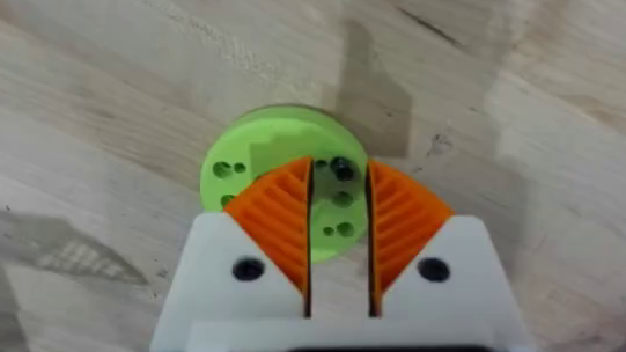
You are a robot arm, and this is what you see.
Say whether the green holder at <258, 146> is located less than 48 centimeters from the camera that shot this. Yes.
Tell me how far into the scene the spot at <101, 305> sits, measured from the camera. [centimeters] 30.0 centimeters.
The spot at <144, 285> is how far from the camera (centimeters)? 28.6 centimeters.
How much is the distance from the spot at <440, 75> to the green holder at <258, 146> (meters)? 0.091 meters.
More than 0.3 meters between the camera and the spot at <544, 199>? No.
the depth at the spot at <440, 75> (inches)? 7.6 inches.
